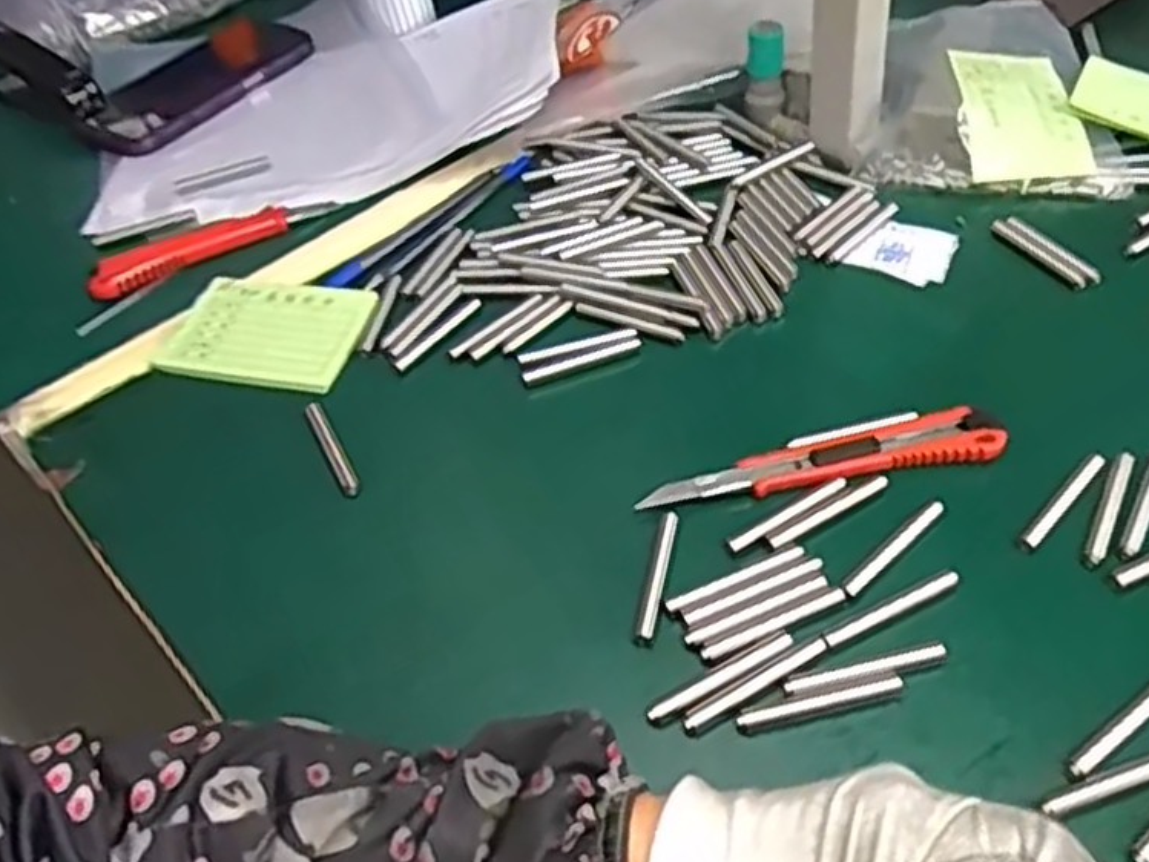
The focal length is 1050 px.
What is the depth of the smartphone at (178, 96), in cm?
75.8
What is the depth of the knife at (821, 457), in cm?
43.9
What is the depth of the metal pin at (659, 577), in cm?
40.7
